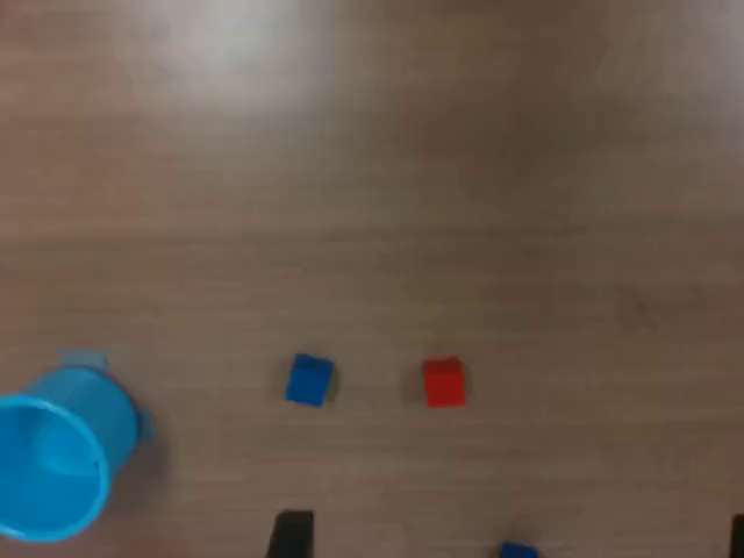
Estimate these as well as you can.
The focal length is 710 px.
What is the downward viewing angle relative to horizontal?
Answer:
76 degrees.
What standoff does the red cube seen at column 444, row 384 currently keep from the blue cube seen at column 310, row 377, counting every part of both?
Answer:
61 millimetres.
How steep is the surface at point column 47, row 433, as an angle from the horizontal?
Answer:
3 degrees.
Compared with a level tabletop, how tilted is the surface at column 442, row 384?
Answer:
5 degrees.
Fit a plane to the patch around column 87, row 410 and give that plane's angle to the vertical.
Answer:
9 degrees.
